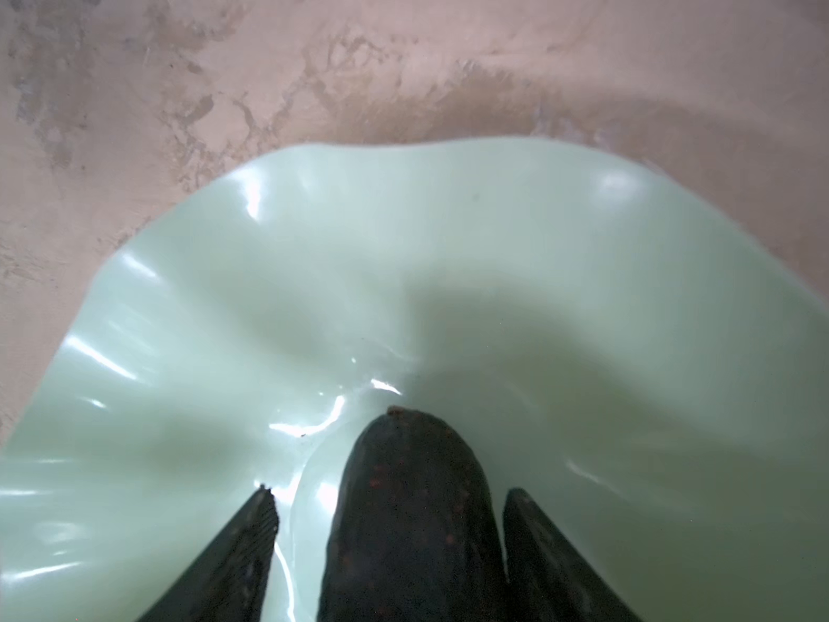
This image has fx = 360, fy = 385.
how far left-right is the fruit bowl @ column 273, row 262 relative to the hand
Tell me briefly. Best guess: 31 mm to the left.
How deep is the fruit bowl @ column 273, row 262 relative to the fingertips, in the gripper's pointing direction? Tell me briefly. Roughly 34 mm ahead of the tips.
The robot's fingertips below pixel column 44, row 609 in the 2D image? No.
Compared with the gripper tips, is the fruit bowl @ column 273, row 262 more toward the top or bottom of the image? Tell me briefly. The fruit bowl @ column 273, row 262 is nearer the top of the image than the gripper tips.
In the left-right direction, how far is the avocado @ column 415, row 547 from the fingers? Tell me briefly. Looks like 7 mm to the right.
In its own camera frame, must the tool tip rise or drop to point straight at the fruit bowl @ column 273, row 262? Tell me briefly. Up, toward the fruit bowl @ column 273, row 262.
